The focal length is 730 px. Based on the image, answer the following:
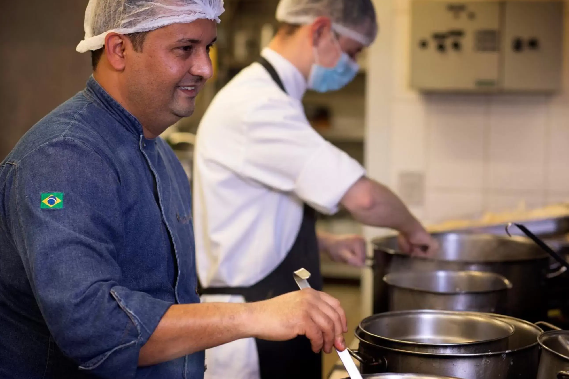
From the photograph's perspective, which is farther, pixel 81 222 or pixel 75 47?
pixel 75 47

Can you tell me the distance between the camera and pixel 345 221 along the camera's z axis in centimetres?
567

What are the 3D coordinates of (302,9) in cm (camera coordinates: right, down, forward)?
(5, -53, 217)

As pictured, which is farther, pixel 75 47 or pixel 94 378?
pixel 75 47

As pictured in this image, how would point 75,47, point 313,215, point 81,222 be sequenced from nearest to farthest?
point 81,222 < point 313,215 < point 75,47

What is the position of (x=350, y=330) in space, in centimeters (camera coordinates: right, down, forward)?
(39, 82, 426)

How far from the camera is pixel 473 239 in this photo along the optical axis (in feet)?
7.22

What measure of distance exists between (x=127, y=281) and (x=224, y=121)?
0.79 m

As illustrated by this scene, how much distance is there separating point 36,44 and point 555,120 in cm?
243

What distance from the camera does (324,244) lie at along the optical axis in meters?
2.34

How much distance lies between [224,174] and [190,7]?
772 mm

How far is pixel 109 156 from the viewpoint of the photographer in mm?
1253

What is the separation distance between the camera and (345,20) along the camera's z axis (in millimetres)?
2176

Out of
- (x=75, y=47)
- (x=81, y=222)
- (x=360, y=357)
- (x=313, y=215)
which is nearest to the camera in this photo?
(x=81, y=222)

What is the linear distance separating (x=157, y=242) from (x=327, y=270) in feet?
14.6

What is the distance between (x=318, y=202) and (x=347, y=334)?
242cm

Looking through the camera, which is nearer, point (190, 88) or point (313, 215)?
point (190, 88)

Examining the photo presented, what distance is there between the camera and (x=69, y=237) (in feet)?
3.61

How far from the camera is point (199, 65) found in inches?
52.1

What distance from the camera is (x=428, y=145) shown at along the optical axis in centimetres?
361

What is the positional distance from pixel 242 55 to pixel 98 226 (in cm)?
434

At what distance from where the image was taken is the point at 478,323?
147cm

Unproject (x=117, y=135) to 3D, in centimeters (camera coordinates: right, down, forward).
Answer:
(-30, -10, 132)
